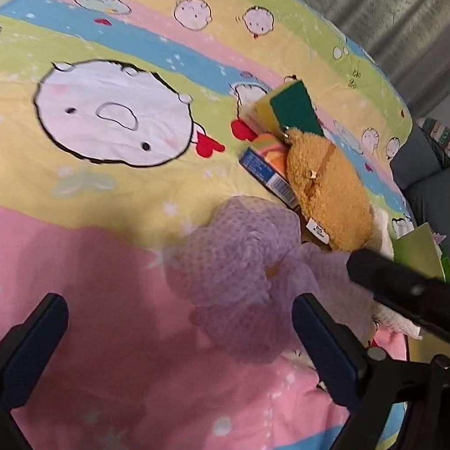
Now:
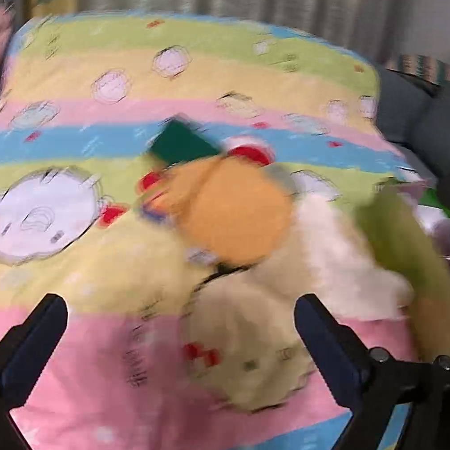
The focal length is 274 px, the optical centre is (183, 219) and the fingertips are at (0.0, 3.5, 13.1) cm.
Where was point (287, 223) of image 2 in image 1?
[371, 227]
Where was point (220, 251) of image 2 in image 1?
[334, 234]
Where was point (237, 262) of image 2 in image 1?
[340, 248]
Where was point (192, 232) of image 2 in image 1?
[320, 206]
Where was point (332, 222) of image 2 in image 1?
[388, 240]
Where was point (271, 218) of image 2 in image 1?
[365, 219]
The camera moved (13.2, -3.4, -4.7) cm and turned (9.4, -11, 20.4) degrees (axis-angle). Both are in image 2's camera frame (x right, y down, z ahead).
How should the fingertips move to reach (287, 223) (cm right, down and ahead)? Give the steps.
Match in image 1: (371, 227)
Lens distortion: too large to triangulate
Depth ≈ 23.6 cm
Right of the camera ≈ 9.4 cm
Down from the camera ≈ 0.4 cm
Offset = (right, down, depth) - fingertips = (9.4, 0.4, 23.6) - (0.0, 3.5, 13.1) = (9.4, -3.1, 10.5) cm
Would the fingertips close on that exact spot? no
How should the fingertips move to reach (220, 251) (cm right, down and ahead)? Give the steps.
Match in image 1: (334, 234)
Lens distortion: too large to triangulate
Depth ≈ 22.3 cm
Right of the camera = (x - centre x) × depth / focal length = (220 - 183) × 22.3 / 274 = 3.0 cm
Down from the camera = (y - centre y) × depth / focal length = (251 - 219) × 22.3 / 274 = 2.6 cm
Offset = (right, down, depth) - fingertips = (3.0, 2.6, 22.3) - (0.0, 3.5, 13.1) = (3.0, -0.9, 9.2) cm
Would the fingertips close on that exact spot? no
